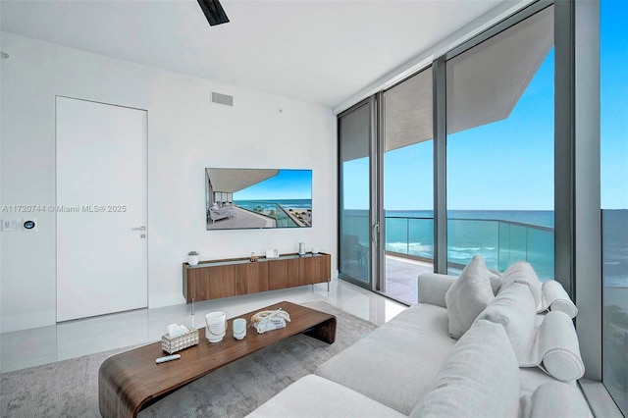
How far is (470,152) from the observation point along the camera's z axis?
2.91 metres

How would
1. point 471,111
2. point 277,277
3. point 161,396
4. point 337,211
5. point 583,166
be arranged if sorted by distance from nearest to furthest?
1. point 161,396
2. point 583,166
3. point 471,111
4. point 277,277
5. point 337,211

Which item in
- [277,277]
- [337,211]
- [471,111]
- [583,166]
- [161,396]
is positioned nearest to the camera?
[161,396]

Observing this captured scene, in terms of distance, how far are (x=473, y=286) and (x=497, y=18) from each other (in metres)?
2.37

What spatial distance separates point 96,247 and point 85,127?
1.39 metres

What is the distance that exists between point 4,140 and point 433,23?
439 centimetres

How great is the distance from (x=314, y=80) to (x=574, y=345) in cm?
383

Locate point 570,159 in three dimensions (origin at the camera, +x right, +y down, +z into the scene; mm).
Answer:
(1836, -355, 2088)

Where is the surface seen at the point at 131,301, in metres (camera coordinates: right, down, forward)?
(-2.23, 1.13, 3.57)

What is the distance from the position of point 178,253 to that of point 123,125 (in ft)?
5.63

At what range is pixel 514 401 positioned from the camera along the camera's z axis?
0.81m

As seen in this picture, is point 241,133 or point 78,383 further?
point 241,133

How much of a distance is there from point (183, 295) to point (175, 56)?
2.90m

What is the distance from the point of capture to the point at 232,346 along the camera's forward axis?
6.28 ft

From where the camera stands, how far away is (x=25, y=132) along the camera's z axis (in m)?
3.03

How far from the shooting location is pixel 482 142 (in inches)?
110

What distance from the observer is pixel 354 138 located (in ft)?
15.5

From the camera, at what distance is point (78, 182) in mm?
3312

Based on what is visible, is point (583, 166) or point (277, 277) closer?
point (583, 166)

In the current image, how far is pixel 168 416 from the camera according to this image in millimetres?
1702

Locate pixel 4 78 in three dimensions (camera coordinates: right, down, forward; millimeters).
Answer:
(-3135, -1317, 2955)

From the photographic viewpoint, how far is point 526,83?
2.47 m

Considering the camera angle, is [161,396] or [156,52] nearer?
[161,396]
